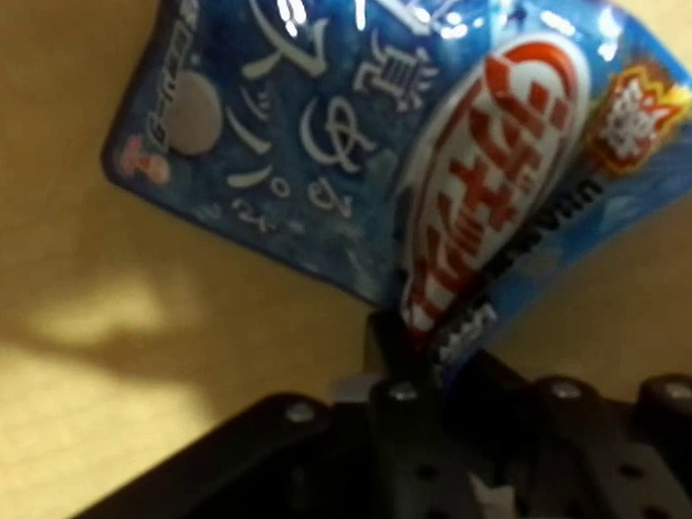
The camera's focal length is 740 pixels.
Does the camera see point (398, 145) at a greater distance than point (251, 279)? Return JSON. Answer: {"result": false}
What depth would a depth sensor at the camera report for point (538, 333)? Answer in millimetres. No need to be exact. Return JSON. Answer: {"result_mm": 175}
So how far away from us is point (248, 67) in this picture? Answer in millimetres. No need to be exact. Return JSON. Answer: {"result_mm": 129}
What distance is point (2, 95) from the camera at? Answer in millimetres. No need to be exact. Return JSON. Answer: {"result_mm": 171}
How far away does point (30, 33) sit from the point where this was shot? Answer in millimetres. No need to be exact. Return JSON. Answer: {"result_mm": 168}
